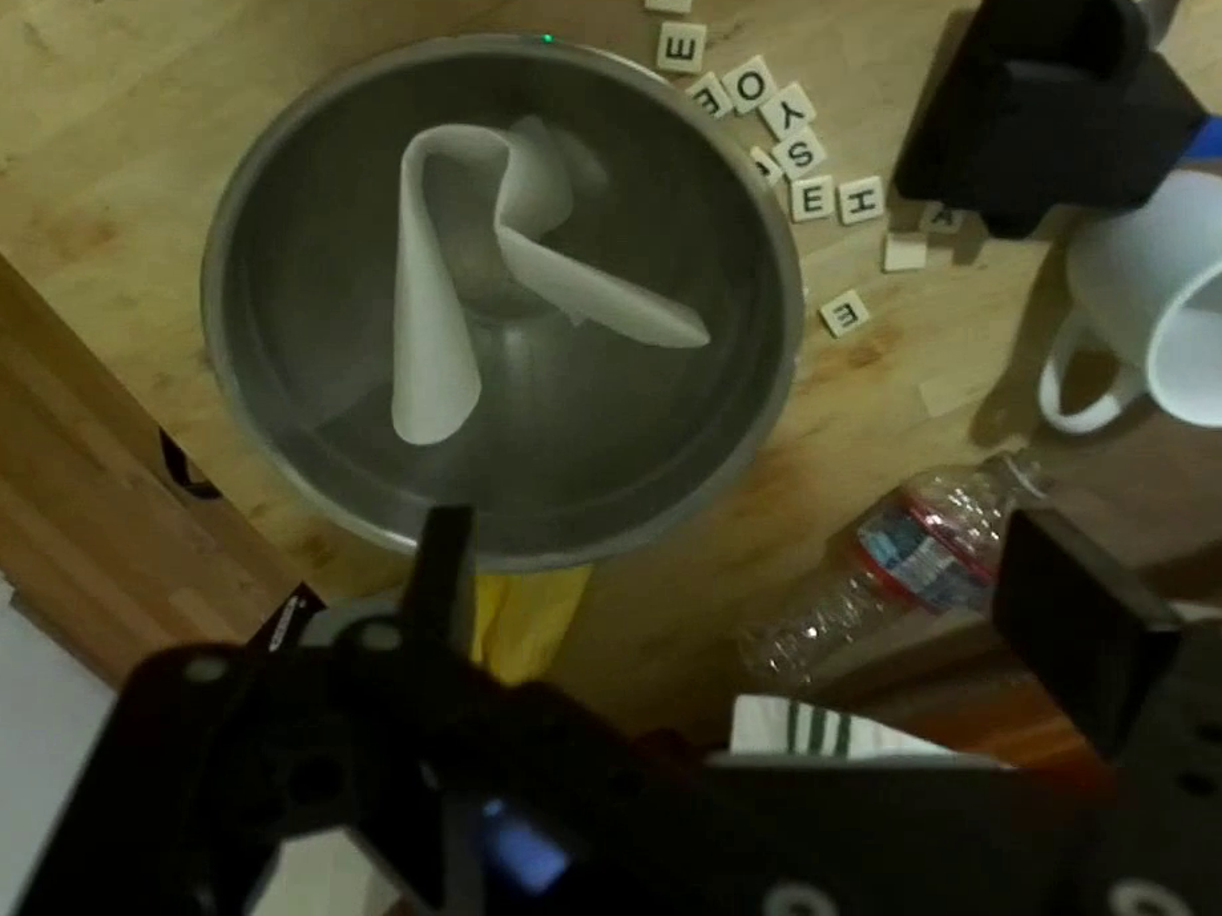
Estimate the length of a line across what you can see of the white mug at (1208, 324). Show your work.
True span: about 10.4 cm
Endpoints: (1203, 174), (1212, 429)
Span in the image = sqrt((1212 - 1203)^2 + (429 - 174)^2) = 255 px
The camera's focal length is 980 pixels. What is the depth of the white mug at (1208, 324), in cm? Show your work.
Depth = focal length * true span / span in the image = 980 * 10.4 / 255 = 40.0 cm
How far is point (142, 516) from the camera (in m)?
1.850
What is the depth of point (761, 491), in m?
0.531
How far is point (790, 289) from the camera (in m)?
0.340
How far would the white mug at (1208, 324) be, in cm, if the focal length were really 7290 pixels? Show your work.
Depth = focal length * true span / span in the image = 7290 * 10.4 / 255 = 297.3 cm
